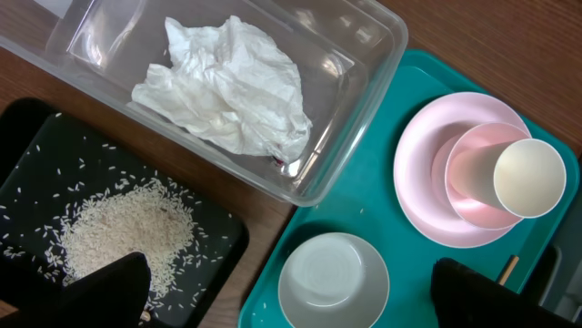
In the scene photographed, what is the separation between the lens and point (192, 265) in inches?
13.43

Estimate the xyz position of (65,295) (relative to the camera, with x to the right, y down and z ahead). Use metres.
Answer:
(-0.050, 0.029, 0.064)

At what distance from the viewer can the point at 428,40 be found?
1.204 feet

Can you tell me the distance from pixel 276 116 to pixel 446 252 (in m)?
0.28

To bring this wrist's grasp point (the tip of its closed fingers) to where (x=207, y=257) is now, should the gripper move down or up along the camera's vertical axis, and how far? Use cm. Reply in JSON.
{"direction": "down", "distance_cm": 7.4}

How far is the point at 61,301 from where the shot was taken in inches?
2.45

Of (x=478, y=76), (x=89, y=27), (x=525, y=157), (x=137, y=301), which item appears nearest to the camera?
(x=137, y=301)

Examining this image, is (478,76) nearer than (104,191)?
No

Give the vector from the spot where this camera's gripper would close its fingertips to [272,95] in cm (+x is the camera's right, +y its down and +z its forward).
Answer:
(-1.9, -10.3, 19.9)

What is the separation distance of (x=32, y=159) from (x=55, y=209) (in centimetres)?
5.9

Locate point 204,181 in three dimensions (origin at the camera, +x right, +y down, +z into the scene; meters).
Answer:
(-0.102, 0.019, 0.344)

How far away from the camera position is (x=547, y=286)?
355 mm

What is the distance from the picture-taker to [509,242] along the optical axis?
1.265ft

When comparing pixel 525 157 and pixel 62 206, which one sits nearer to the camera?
pixel 525 157

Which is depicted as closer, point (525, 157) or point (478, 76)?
point (525, 157)

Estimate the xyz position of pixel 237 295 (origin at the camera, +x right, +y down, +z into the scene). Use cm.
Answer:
(-6.5, 15.6, 35.1)

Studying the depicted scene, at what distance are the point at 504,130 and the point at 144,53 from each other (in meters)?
0.41

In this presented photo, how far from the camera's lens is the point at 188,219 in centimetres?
34.0

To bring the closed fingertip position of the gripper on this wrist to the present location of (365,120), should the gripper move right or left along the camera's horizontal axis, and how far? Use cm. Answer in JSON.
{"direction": "right", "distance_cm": 6.3}

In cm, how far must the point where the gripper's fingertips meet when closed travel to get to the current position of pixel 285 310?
26.5

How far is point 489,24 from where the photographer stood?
376 millimetres

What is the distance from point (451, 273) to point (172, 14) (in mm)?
366

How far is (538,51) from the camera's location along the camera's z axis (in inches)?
15.10

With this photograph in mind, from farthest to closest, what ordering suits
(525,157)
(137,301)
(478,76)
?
(478,76) → (525,157) → (137,301)

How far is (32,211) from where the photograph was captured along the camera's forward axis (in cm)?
32.2

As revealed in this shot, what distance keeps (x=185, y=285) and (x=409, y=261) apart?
0.28 meters

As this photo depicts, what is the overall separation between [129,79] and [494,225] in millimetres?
441
